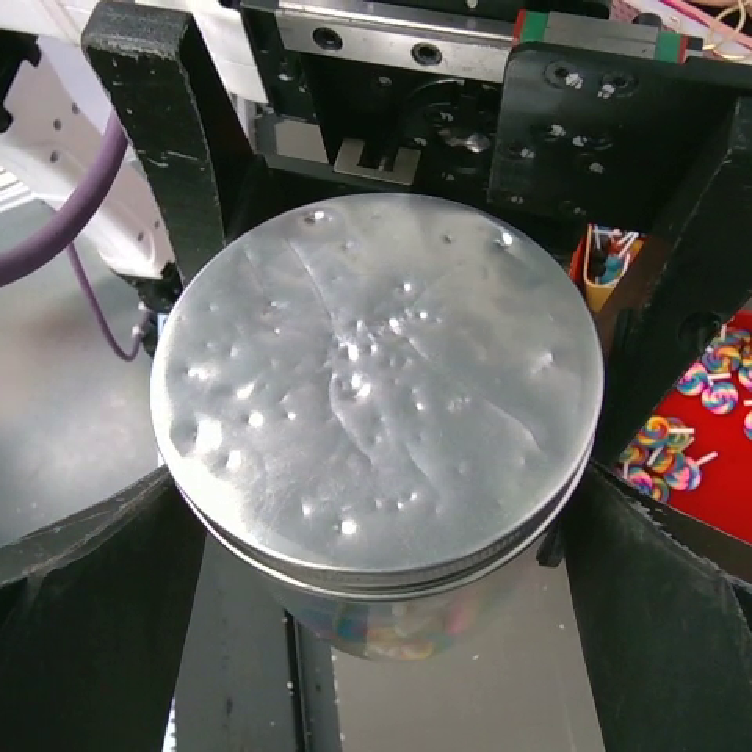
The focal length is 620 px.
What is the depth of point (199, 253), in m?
0.15
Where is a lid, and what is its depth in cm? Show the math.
Pixel: (378, 375)
Opposite edges: (152, 392), (600, 392)
Size in pixels = 600 − 152 = 448 px
Physical size ≈ 7.7 cm
Depth = focal length × physical size ÷ size in pixels = 620 × 7.7 ÷ 448 = 10.7 cm
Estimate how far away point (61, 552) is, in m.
0.09
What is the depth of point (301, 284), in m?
0.12
